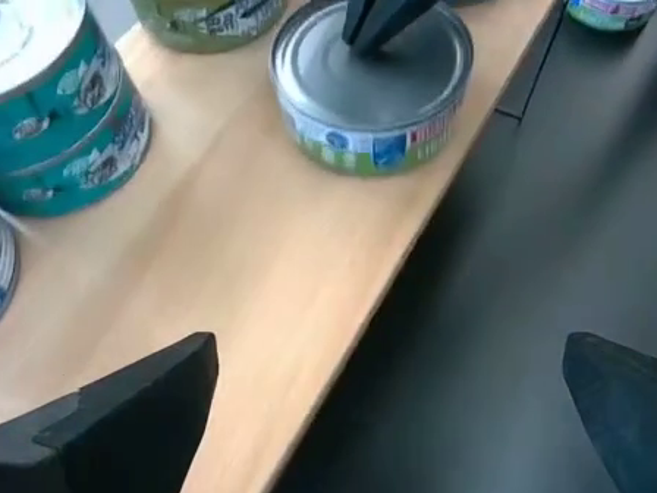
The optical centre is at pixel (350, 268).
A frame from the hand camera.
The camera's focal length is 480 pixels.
1. vector from the fingertips to the silver lid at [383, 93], camera axes (x right, y down, z forward), in inches?
(0.1, -3.6, 3.3)
